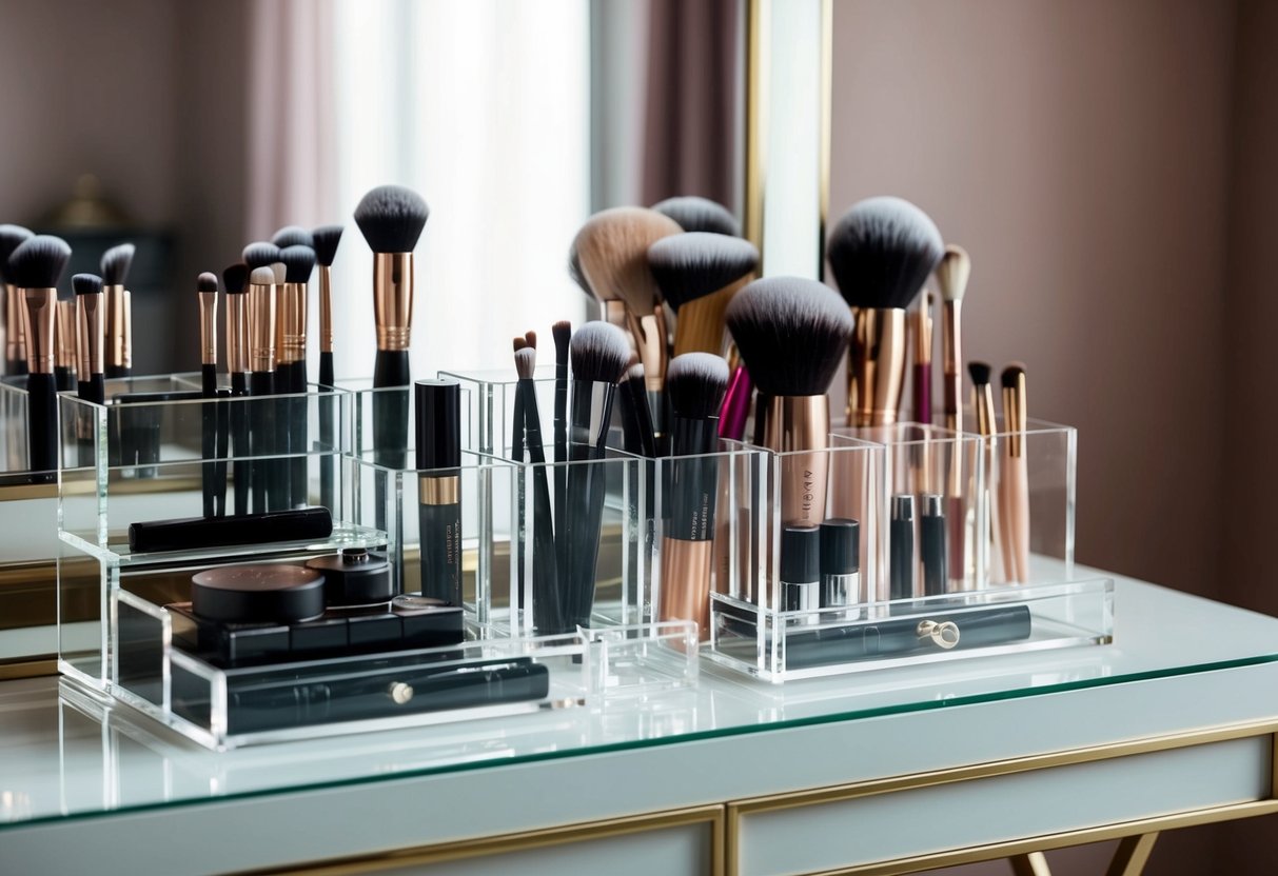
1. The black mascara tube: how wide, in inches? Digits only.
0.8
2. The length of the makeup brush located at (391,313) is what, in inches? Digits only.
7.2
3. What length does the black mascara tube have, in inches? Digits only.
4.1
